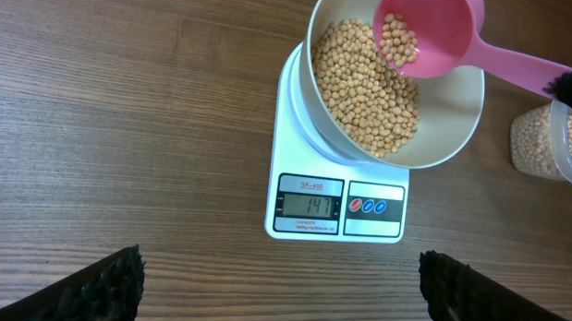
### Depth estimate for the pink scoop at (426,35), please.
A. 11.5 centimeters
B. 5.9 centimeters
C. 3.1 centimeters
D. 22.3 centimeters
D

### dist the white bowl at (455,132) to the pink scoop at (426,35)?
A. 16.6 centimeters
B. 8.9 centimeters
B

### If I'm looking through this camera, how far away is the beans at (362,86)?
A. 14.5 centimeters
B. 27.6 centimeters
B

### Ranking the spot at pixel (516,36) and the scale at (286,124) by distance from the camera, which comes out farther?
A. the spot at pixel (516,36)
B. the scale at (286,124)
A

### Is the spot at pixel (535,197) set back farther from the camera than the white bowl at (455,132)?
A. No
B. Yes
B

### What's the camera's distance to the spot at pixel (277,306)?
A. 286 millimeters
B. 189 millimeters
A

